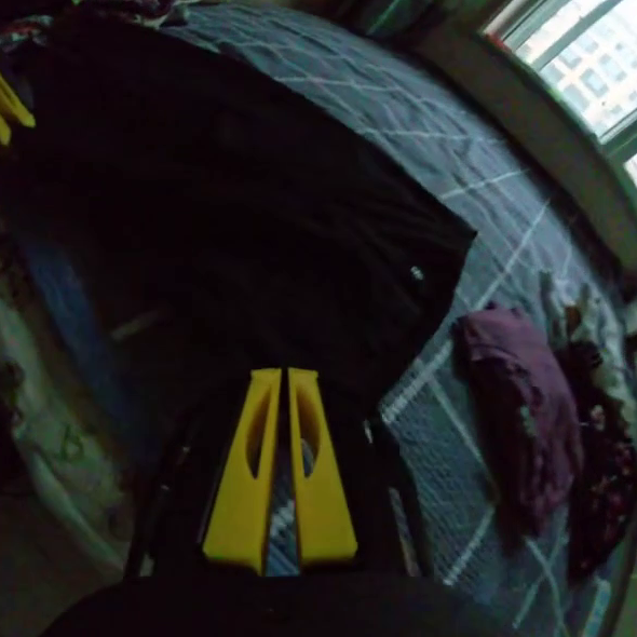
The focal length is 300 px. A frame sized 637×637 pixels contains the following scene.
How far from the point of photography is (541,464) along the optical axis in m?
0.378

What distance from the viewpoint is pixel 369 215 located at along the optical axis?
1.539 ft

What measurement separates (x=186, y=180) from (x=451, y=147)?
3.160 feet

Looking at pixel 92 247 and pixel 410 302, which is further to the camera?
pixel 410 302

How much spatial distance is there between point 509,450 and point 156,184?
60.3 centimetres

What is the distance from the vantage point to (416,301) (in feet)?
1.386

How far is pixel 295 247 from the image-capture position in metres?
0.365

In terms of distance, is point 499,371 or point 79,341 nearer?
point 79,341

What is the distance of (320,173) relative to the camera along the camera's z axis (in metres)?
0.469

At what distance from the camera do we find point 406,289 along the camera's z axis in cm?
42.5

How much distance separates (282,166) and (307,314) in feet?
0.829

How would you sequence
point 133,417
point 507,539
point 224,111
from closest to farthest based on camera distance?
1. point 133,417
2. point 507,539
3. point 224,111

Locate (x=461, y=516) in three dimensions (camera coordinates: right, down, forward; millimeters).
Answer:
(197, 251, 321)

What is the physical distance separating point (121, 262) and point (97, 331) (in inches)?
3.01

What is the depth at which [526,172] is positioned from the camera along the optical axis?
147.6 cm

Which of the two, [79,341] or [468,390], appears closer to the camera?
[79,341]

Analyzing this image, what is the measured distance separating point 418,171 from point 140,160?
611 millimetres

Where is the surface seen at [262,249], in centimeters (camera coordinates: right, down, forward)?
(-6.2, -7.9, 34.3)

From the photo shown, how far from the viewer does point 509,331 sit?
48.2 centimetres

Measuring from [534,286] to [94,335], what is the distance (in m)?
0.945

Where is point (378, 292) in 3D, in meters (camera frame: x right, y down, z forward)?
(0.078, -0.036, 0.397)

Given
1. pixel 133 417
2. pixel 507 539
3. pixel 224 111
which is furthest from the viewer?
pixel 224 111

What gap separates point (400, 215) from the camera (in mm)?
508
